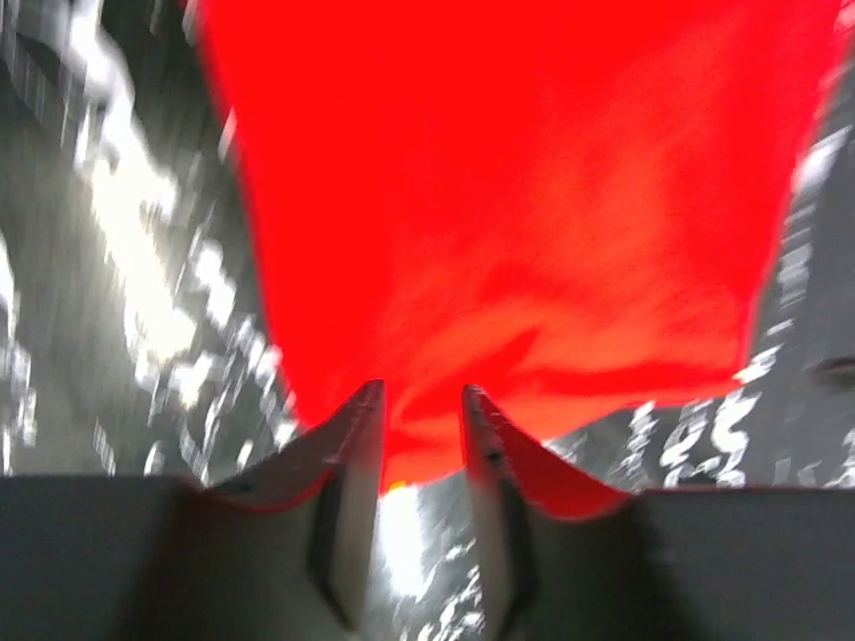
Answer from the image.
Q1. Could you tell me how far to the left or right the red cloth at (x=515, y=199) is from the fingers?
A1. right by 3.7 centimetres

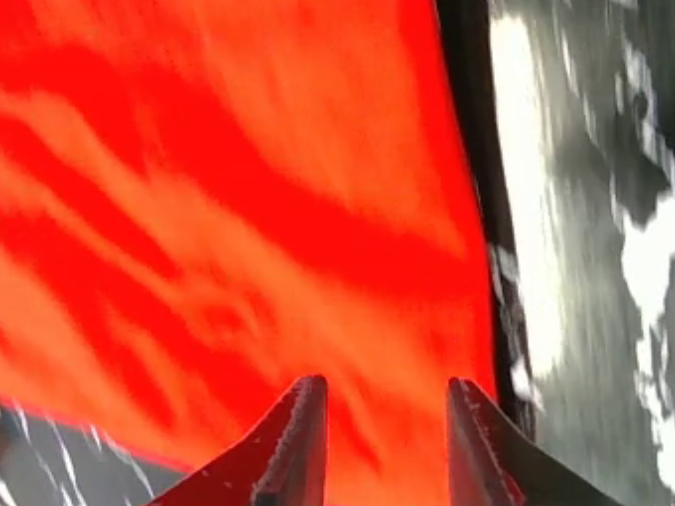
Q2. Could you tell me how far to the left or right the red cloth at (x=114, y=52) is from the fingers?
A2. left by 7.0 centimetres

